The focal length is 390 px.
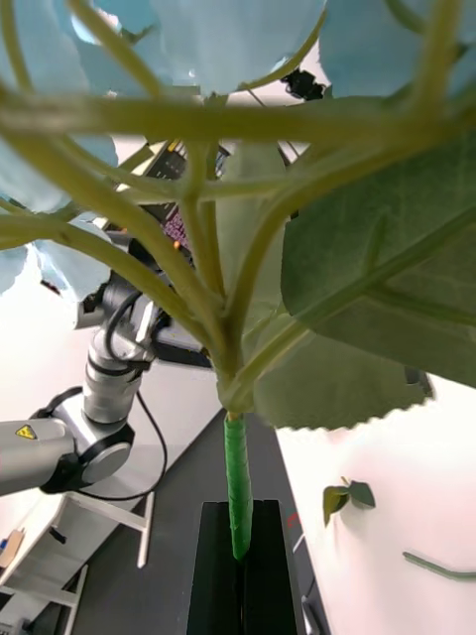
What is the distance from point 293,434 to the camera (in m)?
0.799

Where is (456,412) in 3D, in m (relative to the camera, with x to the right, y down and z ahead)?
(0.305, 0.127, 0.527)

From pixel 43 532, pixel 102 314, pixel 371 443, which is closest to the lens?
pixel 102 314

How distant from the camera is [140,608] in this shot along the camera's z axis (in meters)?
2.350

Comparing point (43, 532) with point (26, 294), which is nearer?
point (26, 294)

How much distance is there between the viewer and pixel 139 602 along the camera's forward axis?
2.396 m

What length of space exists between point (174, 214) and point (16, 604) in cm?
334.4

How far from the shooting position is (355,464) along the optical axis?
62.3 cm

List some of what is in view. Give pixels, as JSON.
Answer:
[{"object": "green-wrapped stem", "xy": [237, 486]}]

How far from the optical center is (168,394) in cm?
274.6

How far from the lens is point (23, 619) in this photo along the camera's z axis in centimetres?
316.7

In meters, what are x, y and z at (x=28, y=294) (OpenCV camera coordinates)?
(-1.072, -0.129, 2.031)

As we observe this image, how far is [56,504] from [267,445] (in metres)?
1.419

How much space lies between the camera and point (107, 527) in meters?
3.221

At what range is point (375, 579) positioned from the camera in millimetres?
493

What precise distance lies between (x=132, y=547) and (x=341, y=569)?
112.88 inches

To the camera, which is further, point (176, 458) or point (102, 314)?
point (176, 458)

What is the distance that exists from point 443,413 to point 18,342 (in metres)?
2.164
